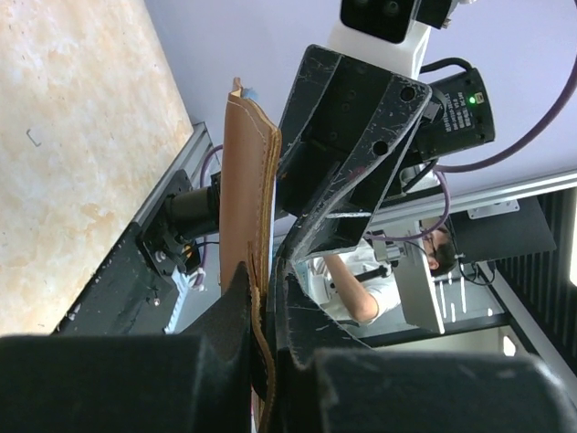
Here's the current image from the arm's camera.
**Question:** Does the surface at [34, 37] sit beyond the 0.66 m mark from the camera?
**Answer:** nope

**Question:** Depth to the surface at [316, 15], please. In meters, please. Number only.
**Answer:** 0.67

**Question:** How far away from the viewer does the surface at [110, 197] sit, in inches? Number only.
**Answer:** 16

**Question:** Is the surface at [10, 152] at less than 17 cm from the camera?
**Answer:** nope

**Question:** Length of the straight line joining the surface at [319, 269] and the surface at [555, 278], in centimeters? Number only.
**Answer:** 332

